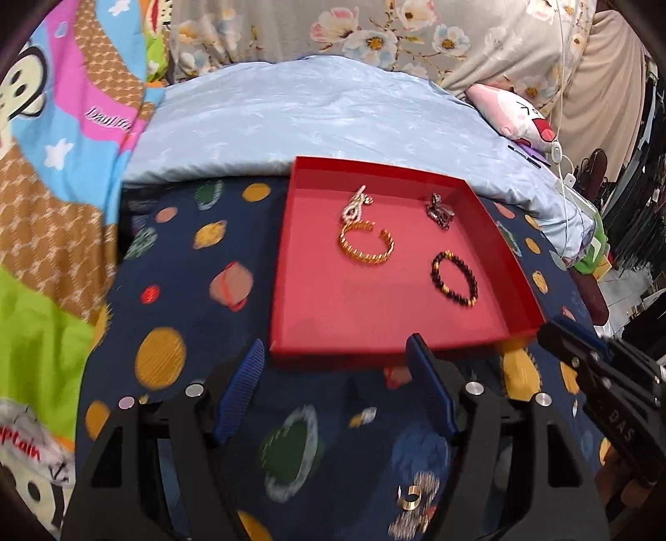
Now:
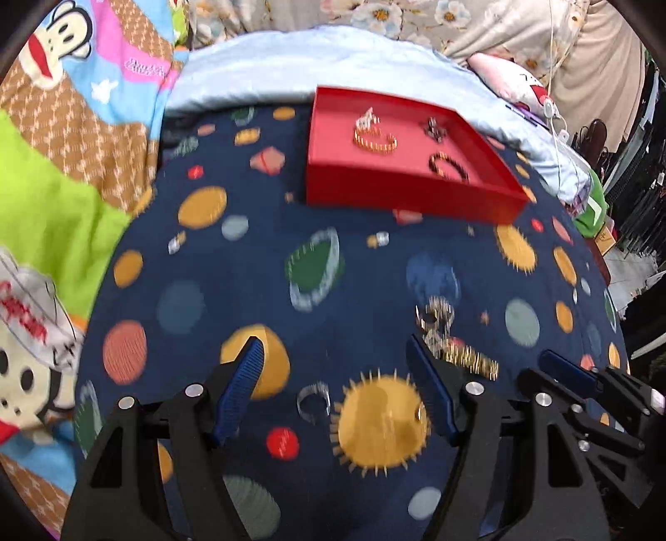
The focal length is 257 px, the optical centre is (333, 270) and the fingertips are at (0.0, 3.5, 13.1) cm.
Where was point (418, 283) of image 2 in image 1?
[405, 460]
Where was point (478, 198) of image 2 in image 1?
[487, 345]
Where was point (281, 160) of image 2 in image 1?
[247, 283]
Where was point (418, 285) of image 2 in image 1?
[404, 463]
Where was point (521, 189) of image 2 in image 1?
[537, 305]
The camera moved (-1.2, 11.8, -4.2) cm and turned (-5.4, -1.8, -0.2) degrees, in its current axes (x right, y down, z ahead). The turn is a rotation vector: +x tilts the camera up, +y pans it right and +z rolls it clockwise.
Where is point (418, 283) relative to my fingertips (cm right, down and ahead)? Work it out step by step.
Match in image 1: (405, 460)
Lens distortion: too large to triangulate
Depth by eye ≈ 20.0 cm
Right of the camera ≈ 7.0 cm
Down from the camera ≈ 1.0 cm
From the fingertips = (right, down, depth) - fingertips = (7.0, 1.0, 20.0) - (0.0, 3.5, 13.1) = (7.0, -2.5, 6.9) cm
If I closed now, would that point be between the fingertips? no
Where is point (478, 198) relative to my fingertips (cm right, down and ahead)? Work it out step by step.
Match in image 1: (487, 345)
Lens distortion: too large to triangulate
Depth by eye ≈ 21.8 cm
Right of the camera ≈ 14.4 cm
Down from the camera ≈ -7.2 cm
From the fingertips = (right, down, depth) - fingertips = (14.4, -7.2, 21.8) - (0.0, 3.5, 13.1) = (14.4, -10.7, 8.7) cm
If I closed now, would that point be between the fingertips? no
